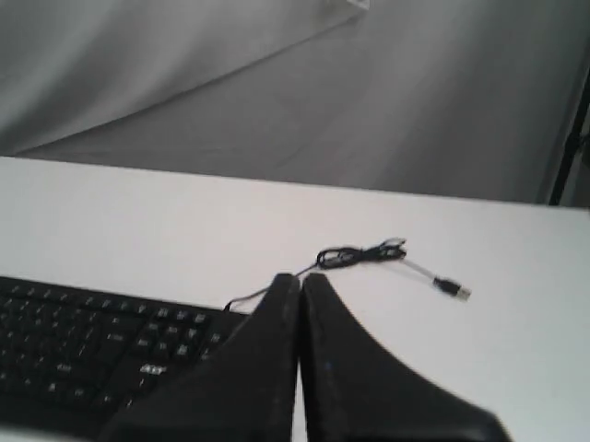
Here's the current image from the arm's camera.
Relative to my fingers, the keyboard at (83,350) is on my left.
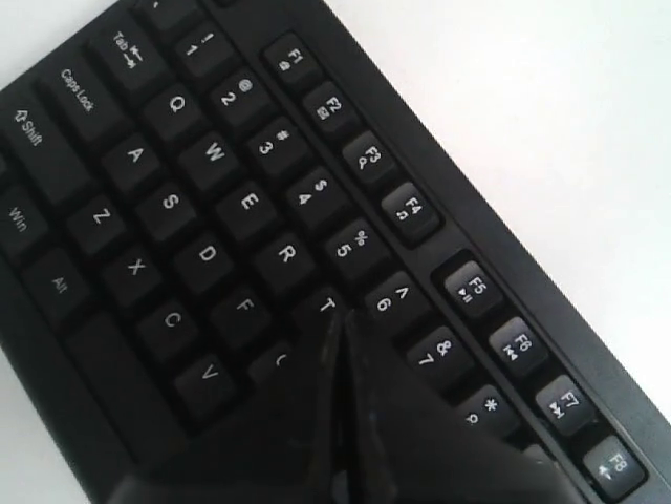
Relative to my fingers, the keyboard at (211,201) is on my left.
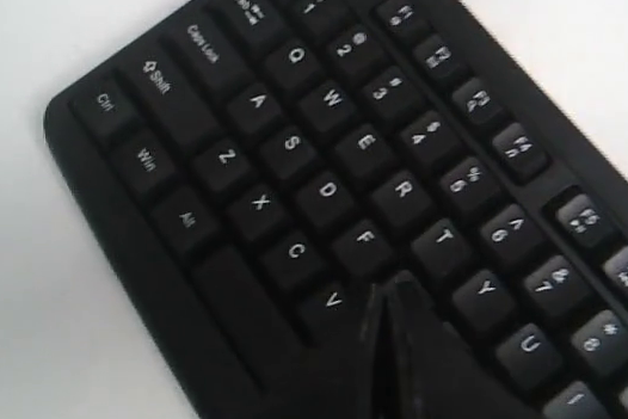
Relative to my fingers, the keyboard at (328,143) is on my left.
